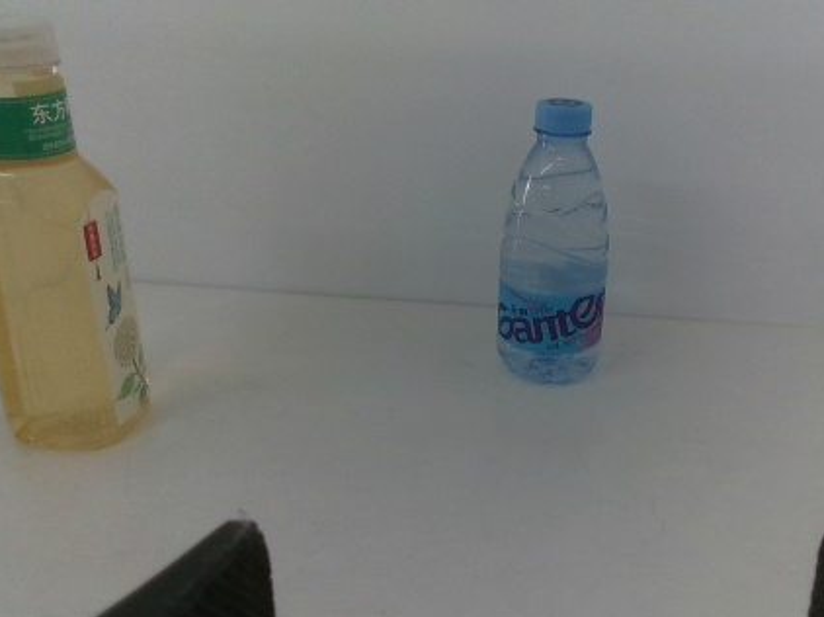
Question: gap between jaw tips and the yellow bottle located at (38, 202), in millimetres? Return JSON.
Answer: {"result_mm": 358}

